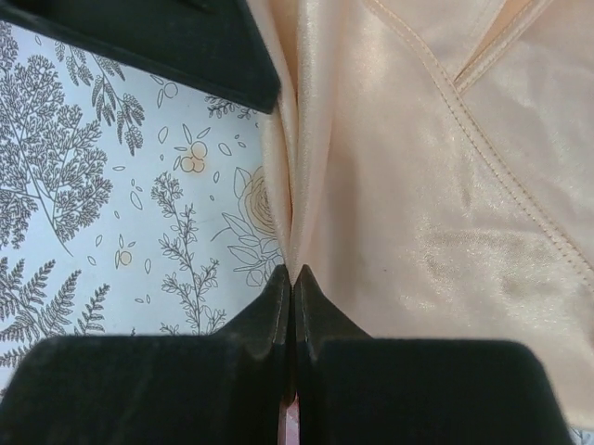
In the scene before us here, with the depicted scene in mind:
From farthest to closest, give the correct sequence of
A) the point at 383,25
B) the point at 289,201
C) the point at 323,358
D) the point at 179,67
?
the point at 383,25, the point at 289,201, the point at 179,67, the point at 323,358

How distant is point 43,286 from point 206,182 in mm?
117

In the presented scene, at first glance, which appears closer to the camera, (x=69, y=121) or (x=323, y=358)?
(x=323, y=358)

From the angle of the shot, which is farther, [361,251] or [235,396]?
[361,251]

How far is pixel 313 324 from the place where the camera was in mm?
86

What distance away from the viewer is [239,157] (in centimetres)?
18.8

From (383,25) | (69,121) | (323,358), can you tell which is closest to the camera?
(323,358)

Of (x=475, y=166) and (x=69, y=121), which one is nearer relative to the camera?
(x=475, y=166)

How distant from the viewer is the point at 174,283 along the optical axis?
195mm

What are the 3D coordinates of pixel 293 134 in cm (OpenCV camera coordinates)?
(-0.1, -3.6, 14.5)

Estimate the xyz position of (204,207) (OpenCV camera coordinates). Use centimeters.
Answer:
(-4.9, -1.0, 19.1)

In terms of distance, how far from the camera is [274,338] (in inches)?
2.99

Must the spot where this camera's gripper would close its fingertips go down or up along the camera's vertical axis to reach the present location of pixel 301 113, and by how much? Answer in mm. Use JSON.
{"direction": "up", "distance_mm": 64}

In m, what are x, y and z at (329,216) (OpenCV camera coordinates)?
(0.015, -0.005, 0.175)

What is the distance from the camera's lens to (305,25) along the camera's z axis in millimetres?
145

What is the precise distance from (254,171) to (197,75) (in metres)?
0.076

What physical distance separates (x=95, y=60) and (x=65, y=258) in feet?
0.371

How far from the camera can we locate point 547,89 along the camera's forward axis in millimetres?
159

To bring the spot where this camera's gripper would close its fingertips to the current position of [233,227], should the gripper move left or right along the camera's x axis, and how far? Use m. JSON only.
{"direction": "left", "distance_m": 0.032}

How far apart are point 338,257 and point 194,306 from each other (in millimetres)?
81

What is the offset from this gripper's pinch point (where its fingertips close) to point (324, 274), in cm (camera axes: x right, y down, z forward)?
(1.4, 0.4, 2.7)

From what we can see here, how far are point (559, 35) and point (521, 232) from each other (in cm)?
8.7

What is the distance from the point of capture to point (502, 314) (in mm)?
163

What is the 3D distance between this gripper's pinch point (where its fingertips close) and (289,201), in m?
0.029

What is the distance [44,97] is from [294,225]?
17.8 cm

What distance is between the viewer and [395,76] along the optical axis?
0.171 m

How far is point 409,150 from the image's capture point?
6.73 inches
